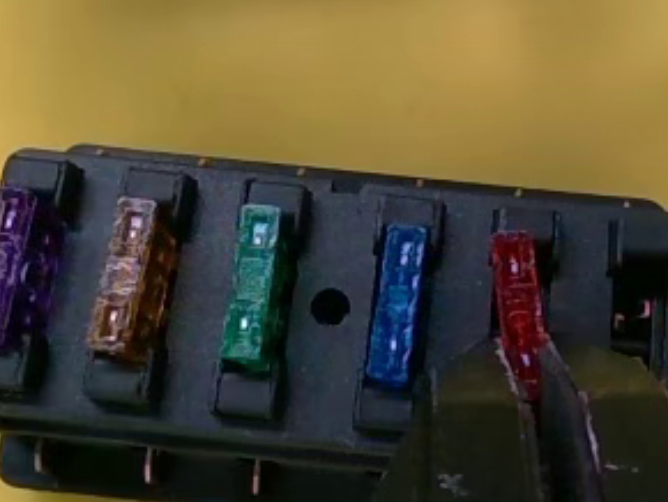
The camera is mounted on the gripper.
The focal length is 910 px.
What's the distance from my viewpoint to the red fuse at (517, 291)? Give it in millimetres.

103

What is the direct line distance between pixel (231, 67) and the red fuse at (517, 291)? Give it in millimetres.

70

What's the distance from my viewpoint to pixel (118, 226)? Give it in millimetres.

117

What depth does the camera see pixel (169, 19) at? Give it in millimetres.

155

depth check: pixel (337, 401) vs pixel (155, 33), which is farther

pixel (155, 33)

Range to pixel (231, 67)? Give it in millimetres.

151

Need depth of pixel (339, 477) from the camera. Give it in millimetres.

120

